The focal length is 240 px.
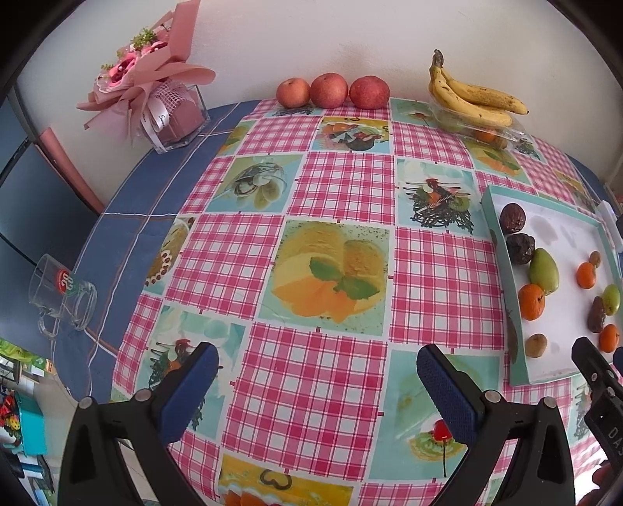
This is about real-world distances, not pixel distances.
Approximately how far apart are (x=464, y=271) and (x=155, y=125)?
506 millimetres

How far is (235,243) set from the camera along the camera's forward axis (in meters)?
0.254

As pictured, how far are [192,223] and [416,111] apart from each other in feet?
1.462

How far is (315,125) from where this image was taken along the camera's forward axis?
339 millimetres

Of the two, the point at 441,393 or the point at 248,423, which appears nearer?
the point at 441,393

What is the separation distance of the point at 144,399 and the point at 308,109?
49.5 centimetres

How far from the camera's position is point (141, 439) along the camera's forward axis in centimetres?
4.1

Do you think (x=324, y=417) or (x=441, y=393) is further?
(x=324, y=417)

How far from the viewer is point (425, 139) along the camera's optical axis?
0.300 metres

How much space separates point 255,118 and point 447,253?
0.413m

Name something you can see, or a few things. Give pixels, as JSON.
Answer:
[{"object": "glass mug", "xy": [62, 296]}, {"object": "clear vase", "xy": [156, 93]}]

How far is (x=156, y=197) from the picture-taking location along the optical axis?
12.83 inches

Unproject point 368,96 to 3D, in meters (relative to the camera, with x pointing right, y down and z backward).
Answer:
(0.095, -0.317, -0.332)

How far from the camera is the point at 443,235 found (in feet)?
0.745

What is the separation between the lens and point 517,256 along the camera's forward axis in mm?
184

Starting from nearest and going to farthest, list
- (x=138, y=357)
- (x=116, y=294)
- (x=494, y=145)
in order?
1. (x=138, y=357)
2. (x=116, y=294)
3. (x=494, y=145)

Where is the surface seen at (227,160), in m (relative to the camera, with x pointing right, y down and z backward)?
(-0.139, -0.180, -0.332)

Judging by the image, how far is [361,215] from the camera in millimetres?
250
